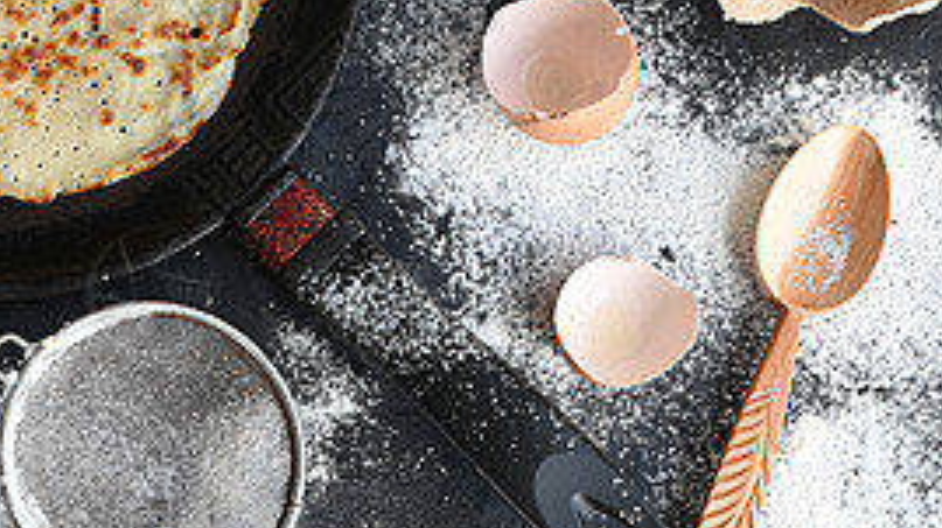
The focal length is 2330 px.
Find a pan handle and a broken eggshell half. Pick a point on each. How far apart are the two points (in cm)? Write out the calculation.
Pan handle: at (474, 400), depth ≈ 70.0 cm
Broken eggshell half: at (562, 64), depth ≈ 73.0 cm
Gap across the image ≈ 10.6 cm
Depth gap = 73.0 − 70.0 = 3.0 cm
Total distance = √(gap across the image² + depth gap²) = √(10.6² + 3.0²) = 11.0 cm
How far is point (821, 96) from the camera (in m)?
0.742
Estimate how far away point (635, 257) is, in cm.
73.5
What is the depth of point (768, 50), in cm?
74.2
